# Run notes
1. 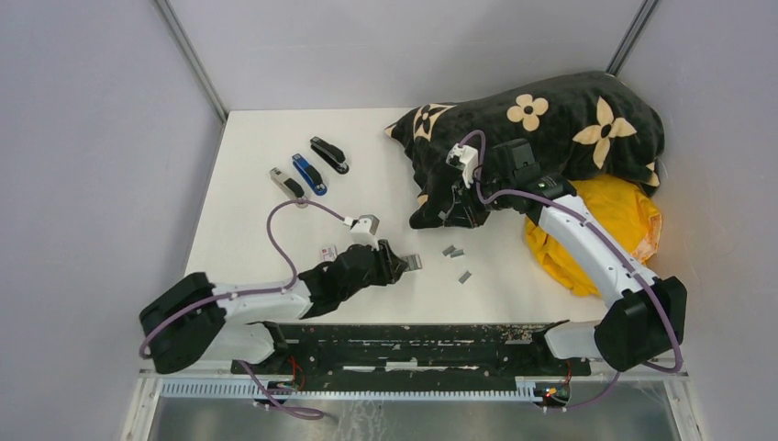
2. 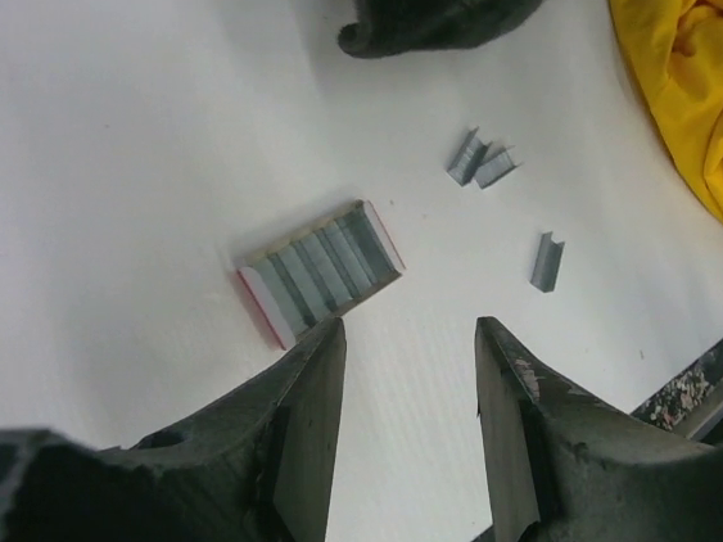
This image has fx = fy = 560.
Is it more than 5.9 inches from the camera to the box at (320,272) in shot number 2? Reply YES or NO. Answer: YES
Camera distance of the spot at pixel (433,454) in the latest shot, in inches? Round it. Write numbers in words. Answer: eleven inches
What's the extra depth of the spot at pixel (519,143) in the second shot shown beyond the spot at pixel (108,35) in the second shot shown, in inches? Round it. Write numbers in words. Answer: five inches
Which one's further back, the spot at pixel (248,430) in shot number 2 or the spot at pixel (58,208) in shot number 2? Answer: the spot at pixel (58,208) in shot number 2
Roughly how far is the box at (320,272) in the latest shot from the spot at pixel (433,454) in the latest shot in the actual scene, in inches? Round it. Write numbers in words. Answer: four inches
